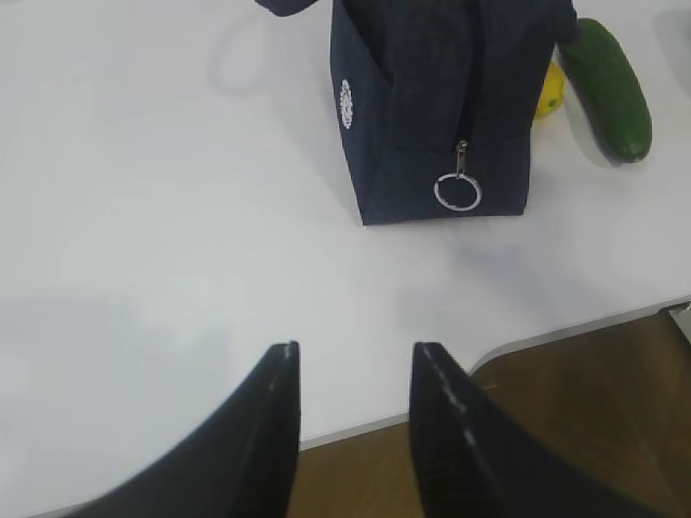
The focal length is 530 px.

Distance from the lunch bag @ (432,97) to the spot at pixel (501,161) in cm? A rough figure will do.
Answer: 7 cm
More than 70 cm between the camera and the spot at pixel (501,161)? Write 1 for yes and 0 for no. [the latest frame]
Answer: 0
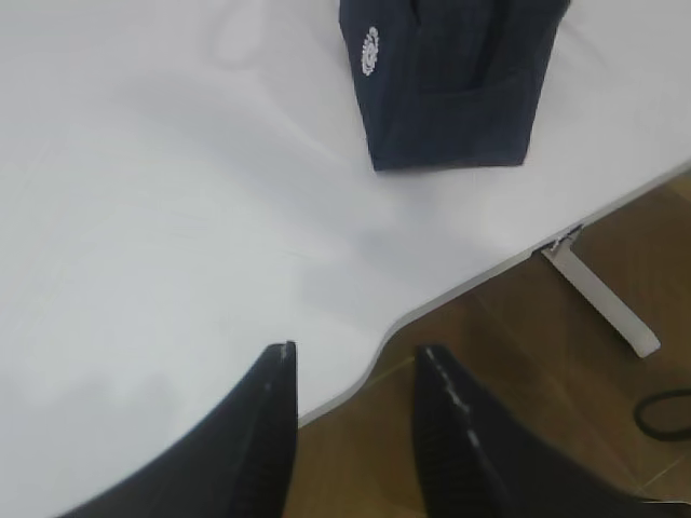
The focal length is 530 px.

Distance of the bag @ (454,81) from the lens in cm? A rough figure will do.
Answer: 36 cm
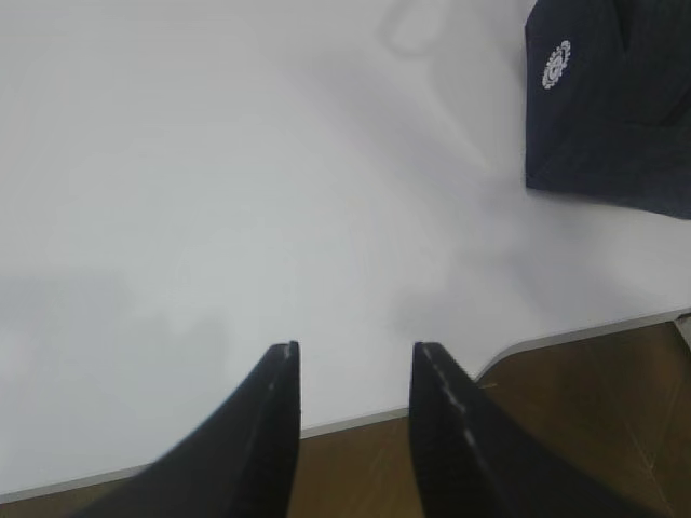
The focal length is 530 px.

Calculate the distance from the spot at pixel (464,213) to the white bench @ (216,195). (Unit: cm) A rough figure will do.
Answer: 20 cm
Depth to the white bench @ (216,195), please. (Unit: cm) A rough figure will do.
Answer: 43 cm
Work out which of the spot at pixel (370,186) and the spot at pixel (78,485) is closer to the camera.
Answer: the spot at pixel (78,485)
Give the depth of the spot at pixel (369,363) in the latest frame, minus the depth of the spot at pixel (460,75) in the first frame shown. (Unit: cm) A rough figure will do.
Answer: 5 cm
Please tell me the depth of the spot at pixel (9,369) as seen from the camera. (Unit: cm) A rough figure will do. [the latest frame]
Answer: 35 cm
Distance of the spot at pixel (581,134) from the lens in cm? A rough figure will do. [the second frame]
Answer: 45 cm
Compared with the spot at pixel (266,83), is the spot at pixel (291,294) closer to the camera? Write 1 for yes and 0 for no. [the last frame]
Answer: 1
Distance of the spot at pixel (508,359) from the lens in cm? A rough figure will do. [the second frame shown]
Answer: 106 cm
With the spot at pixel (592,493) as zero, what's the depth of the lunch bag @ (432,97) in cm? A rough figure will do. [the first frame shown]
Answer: 24 cm
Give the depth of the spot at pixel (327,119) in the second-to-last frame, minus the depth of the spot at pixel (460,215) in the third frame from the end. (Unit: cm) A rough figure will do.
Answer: 8 cm
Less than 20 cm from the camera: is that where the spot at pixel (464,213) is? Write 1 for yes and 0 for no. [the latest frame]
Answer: 0
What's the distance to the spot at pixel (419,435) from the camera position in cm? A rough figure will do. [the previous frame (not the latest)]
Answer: 11 cm
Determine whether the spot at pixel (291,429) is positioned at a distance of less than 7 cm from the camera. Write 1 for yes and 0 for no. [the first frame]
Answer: 0
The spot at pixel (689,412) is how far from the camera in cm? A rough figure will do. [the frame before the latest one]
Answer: 100 cm
